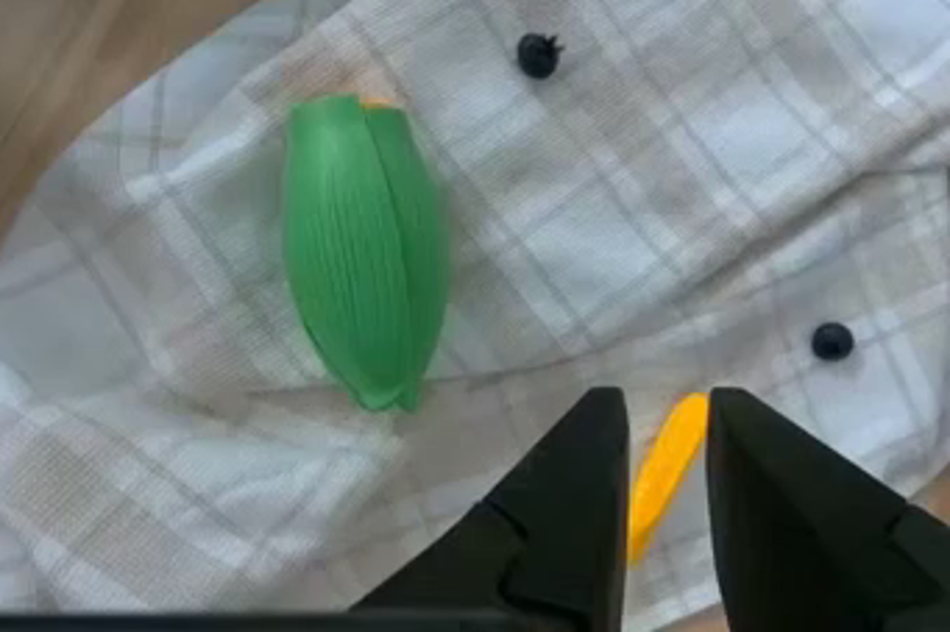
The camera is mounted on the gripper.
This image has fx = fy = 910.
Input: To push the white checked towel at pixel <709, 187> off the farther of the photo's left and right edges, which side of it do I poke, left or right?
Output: right
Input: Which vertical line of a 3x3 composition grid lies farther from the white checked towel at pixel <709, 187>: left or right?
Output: left
